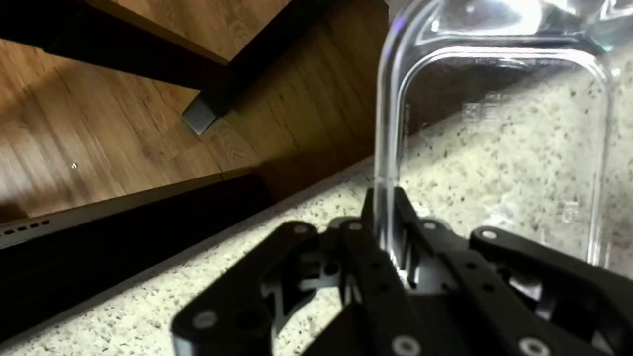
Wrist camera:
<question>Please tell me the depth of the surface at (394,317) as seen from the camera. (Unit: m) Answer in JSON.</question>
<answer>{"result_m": 0.08}</answer>
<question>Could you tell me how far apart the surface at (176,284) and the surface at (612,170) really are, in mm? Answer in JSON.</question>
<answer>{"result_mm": 240}</answer>
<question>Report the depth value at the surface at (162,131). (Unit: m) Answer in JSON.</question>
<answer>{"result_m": 1.13}</answer>
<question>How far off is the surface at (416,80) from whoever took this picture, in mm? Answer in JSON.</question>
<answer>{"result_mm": 173}</answer>
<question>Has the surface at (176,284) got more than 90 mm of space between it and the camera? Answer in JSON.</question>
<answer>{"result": true}</answer>
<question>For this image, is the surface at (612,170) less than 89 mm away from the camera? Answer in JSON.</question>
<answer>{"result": false}</answer>
